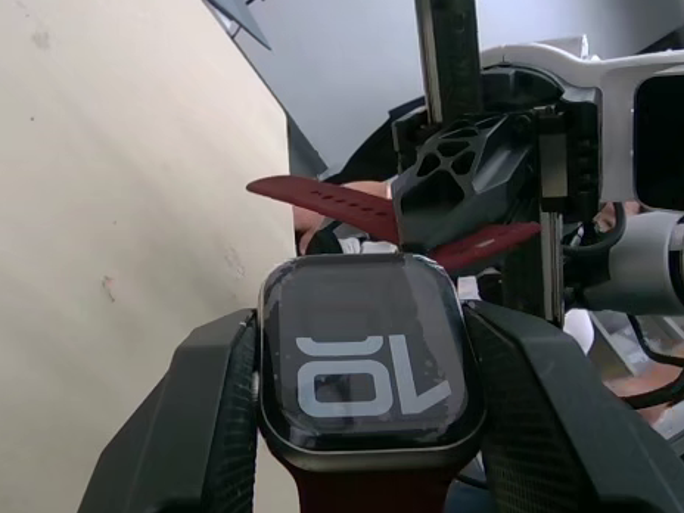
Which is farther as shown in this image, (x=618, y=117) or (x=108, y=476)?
(x=618, y=117)

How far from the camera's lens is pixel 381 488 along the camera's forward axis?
8.5cm

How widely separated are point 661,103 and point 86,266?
17.3 cm

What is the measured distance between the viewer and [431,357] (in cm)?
8.9

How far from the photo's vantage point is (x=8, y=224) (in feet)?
0.531

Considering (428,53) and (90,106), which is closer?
(428,53)

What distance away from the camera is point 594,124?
0.532 ft

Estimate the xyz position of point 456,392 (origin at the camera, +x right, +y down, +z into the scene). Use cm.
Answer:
(1.7, 2.0, 8.5)

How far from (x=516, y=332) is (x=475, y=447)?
17 millimetres

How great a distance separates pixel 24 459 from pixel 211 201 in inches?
7.15

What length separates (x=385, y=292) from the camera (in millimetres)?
99

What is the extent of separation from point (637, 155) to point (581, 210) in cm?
2.1

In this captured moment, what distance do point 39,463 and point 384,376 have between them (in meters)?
0.092

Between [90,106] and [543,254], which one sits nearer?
[543,254]

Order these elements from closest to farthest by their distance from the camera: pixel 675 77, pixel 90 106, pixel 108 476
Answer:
1. pixel 108 476
2. pixel 675 77
3. pixel 90 106

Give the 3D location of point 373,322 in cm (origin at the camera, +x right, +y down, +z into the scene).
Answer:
(0.5, 1.1, 9.4)

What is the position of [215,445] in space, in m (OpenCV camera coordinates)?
(-0.014, 0.021, 0.063)

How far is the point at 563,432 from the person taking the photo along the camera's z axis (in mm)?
62

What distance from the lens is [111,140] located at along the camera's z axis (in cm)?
23.7

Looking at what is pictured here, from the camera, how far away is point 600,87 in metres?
0.168

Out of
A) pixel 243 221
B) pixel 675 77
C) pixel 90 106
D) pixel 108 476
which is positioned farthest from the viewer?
pixel 243 221

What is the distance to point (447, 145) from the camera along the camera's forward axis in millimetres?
152

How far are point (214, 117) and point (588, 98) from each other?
0.259m
